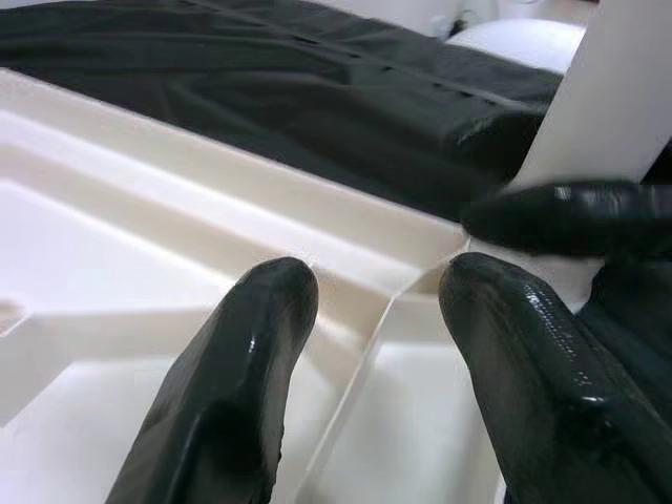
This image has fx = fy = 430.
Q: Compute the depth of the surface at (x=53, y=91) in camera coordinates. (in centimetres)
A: Approximately 23.1 cm.
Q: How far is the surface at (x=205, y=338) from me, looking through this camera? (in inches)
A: Approximately 2.6 in.
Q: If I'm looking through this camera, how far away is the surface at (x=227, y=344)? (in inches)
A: Approximately 2.5 in.
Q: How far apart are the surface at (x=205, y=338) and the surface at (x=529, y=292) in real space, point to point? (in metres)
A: Approximately 0.053 m.
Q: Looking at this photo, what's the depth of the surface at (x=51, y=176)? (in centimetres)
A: Approximately 21.4 cm.
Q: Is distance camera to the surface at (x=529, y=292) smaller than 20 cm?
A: Yes.
